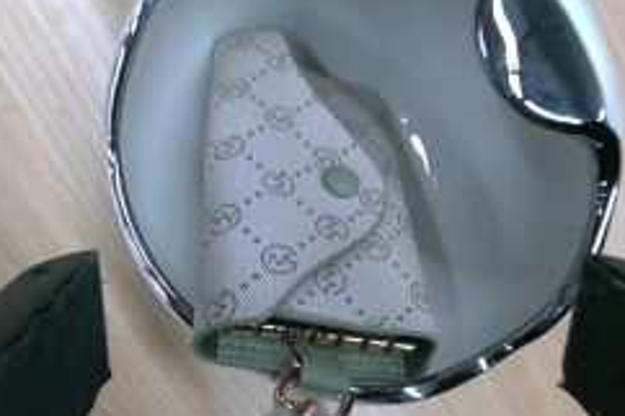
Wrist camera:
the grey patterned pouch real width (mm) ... 57
